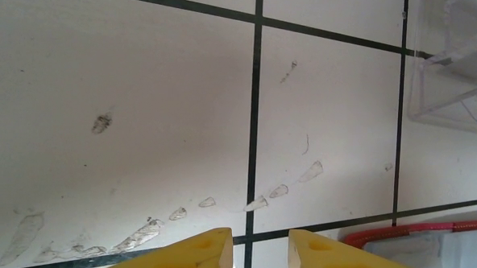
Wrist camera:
The red card holder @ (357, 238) is located 10.4 cm from the end effector's fingertips.
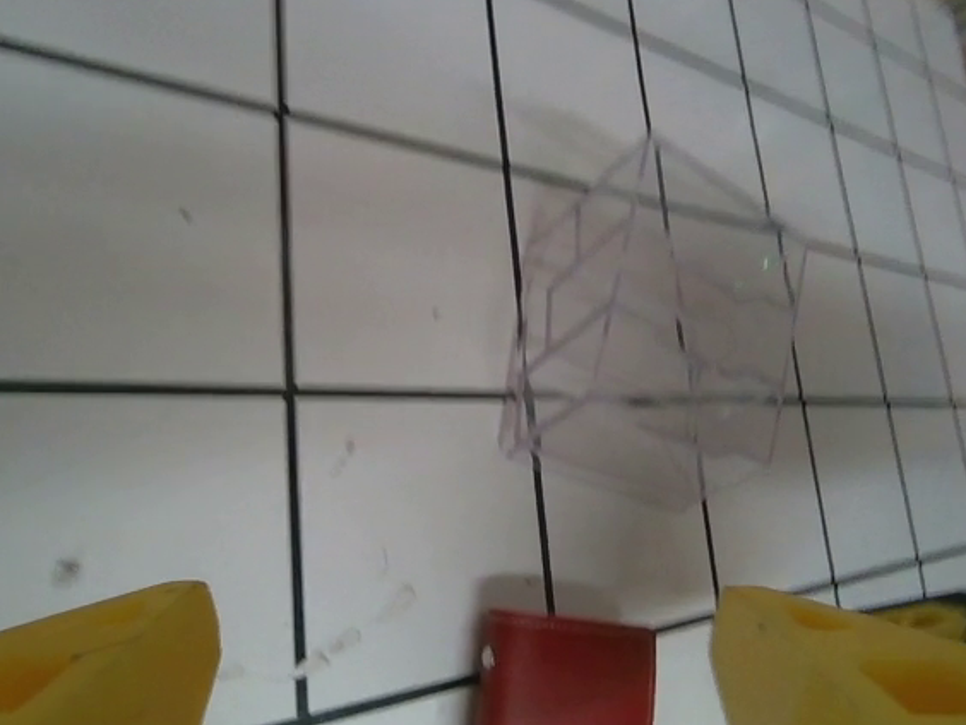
The red card holder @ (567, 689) is located 16.0 cm from the end effector's fingertips.
